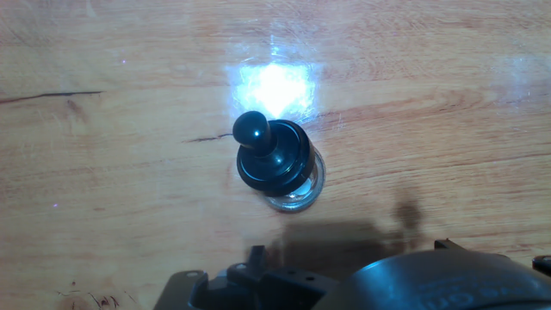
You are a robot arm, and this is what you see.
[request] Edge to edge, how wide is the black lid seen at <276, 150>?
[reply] 6.1 centimetres or so.
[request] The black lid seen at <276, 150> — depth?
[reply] Its depth is about 29.9 centimetres.
